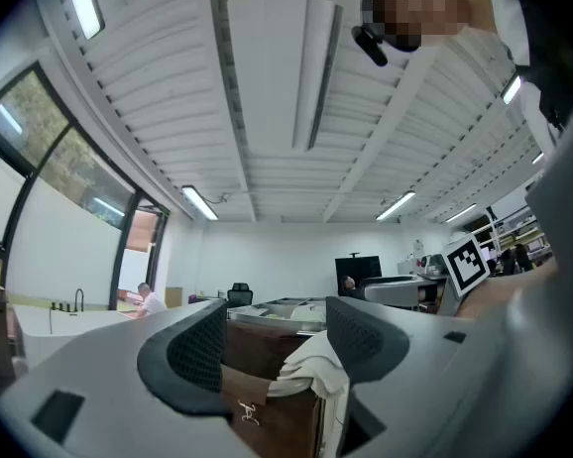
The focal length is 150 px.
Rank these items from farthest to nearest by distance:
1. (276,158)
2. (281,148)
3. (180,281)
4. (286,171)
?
1. (180,281)
2. (286,171)
3. (276,158)
4. (281,148)

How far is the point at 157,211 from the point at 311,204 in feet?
12.128

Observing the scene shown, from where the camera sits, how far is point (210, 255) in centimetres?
370.4

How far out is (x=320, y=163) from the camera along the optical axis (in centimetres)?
229.6

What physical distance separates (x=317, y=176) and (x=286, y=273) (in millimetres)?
2400

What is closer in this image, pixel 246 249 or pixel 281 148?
pixel 281 148

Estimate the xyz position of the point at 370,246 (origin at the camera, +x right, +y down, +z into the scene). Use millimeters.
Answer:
(2456, 515, 4077)

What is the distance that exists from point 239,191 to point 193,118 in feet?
5.089

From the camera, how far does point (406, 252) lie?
4031mm

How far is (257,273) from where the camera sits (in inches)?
143.92

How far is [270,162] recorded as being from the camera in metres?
2.255

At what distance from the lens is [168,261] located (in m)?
2.789

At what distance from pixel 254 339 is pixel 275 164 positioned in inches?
92.64

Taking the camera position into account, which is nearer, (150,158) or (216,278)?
(150,158)

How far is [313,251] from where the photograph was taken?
3940 mm

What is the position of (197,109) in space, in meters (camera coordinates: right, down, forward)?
(-1.014, -1.378, 1.281)

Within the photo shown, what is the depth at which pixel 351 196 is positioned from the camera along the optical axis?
3293 mm

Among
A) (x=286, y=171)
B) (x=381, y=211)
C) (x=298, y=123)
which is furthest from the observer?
(x=381, y=211)

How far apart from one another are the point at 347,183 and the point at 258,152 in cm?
171.9

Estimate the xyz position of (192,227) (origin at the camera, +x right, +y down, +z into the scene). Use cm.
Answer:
(-260.2, -3.4, 374.9)

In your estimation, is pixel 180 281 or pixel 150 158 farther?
pixel 180 281

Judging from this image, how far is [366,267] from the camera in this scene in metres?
3.325

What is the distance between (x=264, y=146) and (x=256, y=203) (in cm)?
196.0
